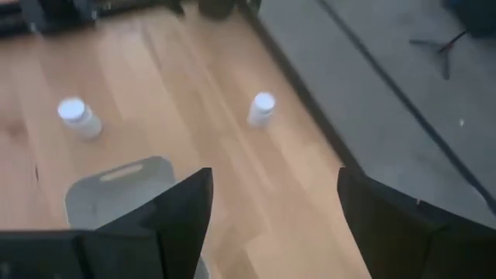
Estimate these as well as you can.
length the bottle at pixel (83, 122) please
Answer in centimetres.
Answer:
approximately 7.7 centimetres
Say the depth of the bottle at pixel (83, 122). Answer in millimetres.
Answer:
approximately 394 millimetres
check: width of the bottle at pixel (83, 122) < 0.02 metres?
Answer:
no
